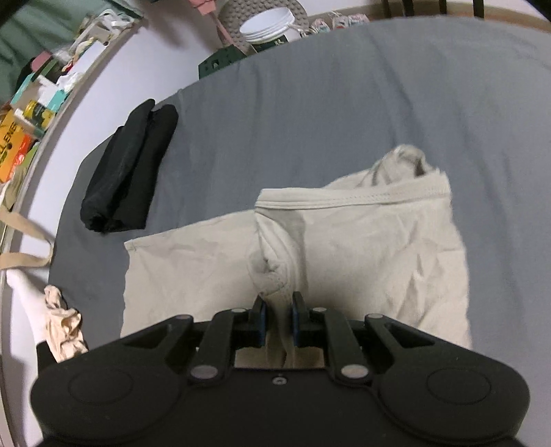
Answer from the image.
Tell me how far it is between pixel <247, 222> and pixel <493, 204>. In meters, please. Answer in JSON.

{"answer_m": 0.199}

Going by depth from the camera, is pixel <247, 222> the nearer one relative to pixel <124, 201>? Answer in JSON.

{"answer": true}

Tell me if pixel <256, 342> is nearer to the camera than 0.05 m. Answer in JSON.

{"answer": false}

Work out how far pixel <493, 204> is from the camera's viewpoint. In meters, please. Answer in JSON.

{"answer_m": 0.141}

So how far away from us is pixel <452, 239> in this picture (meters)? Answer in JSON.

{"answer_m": 0.132}

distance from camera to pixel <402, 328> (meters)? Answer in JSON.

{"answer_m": 0.078}

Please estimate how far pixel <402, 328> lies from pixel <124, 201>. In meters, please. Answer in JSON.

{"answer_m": 0.335}

